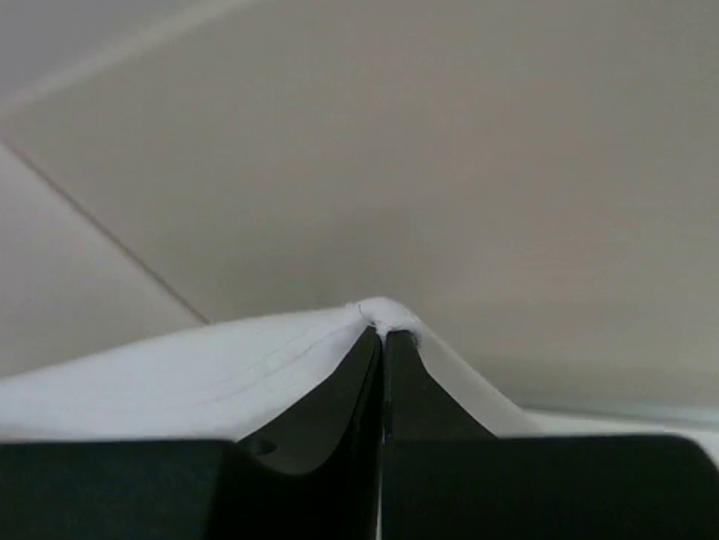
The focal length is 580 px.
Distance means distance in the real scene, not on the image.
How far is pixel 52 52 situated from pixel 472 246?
0.433 meters

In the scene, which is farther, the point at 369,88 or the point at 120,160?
the point at 120,160

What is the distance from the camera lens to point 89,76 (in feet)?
1.854

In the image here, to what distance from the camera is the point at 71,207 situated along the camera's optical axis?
2.715 feet

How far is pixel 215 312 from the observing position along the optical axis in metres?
0.944

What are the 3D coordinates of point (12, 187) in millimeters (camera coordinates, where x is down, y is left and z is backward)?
(-108, 448, -782)

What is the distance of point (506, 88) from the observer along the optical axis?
1.237 feet

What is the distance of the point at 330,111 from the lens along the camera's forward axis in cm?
46.4

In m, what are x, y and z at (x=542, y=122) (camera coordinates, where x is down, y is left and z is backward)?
(-0.101, -0.124, -0.386)

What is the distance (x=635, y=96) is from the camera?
0.342 meters

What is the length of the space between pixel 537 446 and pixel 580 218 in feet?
1.459

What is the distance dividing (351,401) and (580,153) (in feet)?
1.154

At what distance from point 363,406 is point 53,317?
2.738ft

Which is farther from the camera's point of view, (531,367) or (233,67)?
(531,367)

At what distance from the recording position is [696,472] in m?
0.032

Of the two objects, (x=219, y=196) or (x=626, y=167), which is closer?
(x=626, y=167)

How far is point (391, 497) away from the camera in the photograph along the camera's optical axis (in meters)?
0.032
